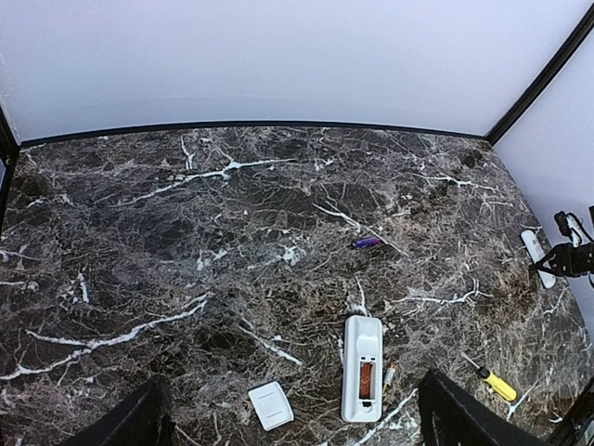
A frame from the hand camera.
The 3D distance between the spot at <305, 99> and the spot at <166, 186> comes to 293 mm.
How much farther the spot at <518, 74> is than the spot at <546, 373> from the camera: 187 mm.
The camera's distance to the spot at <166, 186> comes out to 419 mm.
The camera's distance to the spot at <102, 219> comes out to 366 mm.
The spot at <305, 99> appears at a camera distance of 547 mm.
